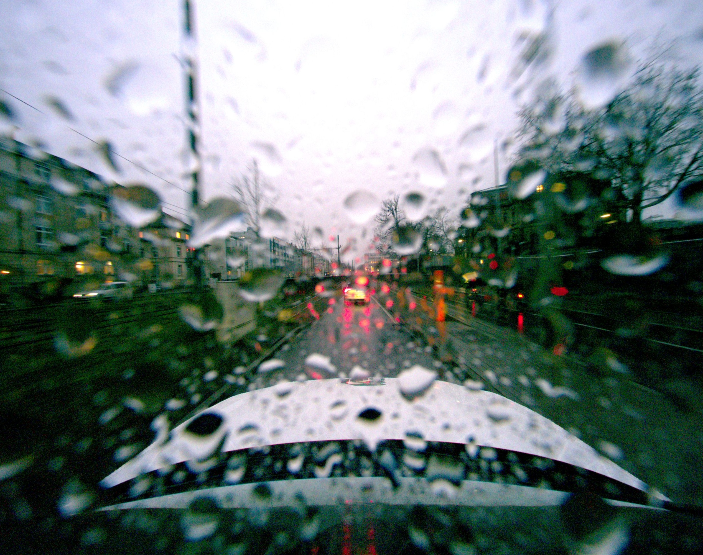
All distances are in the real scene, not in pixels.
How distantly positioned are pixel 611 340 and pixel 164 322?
12861 millimetres

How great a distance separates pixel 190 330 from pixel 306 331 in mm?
3252

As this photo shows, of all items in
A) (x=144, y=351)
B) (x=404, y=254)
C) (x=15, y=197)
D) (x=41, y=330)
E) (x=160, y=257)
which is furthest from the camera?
(x=404, y=254)

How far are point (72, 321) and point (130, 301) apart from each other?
1017 centimetres

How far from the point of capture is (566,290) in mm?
14132

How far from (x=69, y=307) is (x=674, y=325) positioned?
2743 centimetres

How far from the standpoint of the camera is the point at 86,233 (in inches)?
1455

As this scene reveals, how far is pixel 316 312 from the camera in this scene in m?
11.3

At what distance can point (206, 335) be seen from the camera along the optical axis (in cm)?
708

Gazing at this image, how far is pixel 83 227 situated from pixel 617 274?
53410mm

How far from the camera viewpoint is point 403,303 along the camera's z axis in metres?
15.5

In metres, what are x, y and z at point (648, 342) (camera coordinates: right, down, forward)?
(6.02, 1.30, 5.27)

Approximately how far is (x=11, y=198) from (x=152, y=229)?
24.5 meters

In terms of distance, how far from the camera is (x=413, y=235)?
66.1 meters

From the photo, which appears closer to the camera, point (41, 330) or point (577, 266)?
point (41, 330)

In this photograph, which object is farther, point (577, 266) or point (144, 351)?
point (577, 266)

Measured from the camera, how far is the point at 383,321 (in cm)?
932

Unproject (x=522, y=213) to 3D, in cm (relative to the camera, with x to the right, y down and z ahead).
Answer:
(3698, -1373, 5669)

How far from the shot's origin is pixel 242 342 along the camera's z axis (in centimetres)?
610

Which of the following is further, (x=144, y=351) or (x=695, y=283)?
(x=695, y=283)

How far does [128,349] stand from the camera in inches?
232

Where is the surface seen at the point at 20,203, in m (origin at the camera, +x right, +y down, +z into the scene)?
(-36.73, -8.12, 31.00)

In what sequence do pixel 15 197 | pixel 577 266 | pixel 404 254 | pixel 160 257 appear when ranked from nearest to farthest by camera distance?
pixel 577 266 → pixel 15 197 → pixel 160 257 → pixel 404 254
